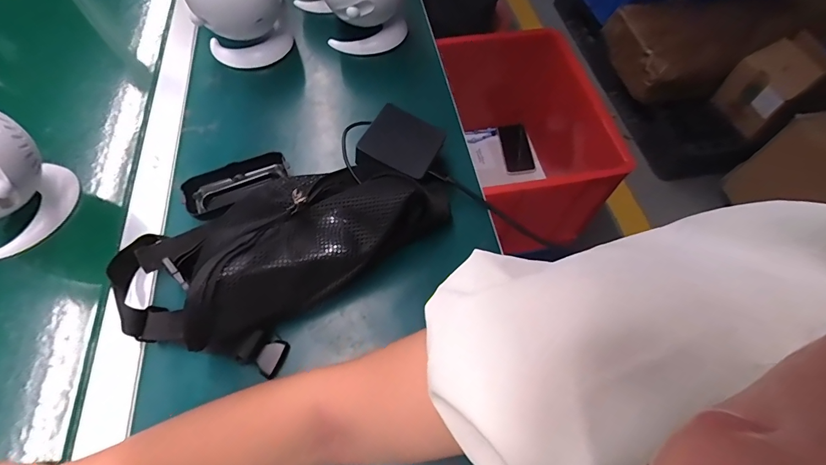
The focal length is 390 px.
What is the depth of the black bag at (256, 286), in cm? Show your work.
Opposite edges: (123, 332), (448, 195)
Actual size ≈ 33.5 cm
Apparent size = sqrt((448 - 123)^2 + (332 - 195)^2) = 353 px
Depth = focal length * actual size / apparent size = 390 * 33.5 / 353 = 37.0 cm
